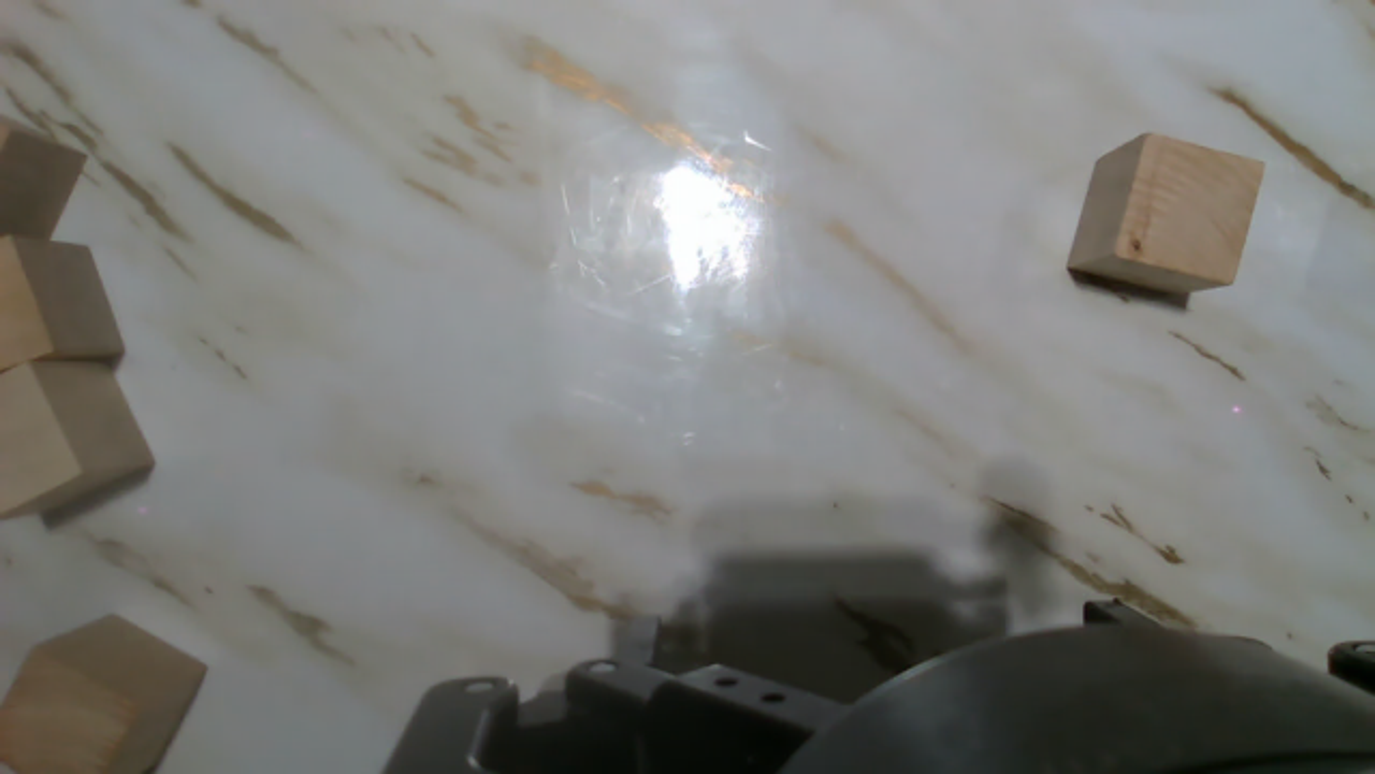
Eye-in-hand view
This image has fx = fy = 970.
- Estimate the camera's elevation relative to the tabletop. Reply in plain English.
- The camera is 425 millimeters above the tabletop.
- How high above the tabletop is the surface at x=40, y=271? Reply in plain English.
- Measured up from the tabletop, the surface at x=40, y=271 is at 39 millimeters.
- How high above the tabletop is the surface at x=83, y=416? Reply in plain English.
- The surface at x=83, y=416 is 34 millimeters above the tabletop.
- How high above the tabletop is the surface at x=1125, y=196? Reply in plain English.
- Measured up from the tabletop, the surface at x=1125, y=196 is at 48 millimeters.
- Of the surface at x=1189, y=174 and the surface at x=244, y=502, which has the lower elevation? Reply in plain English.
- Of the surface at x=1189, y=174 and the surface at x=244, y=502, the surface at x=244, y=502 is lower.
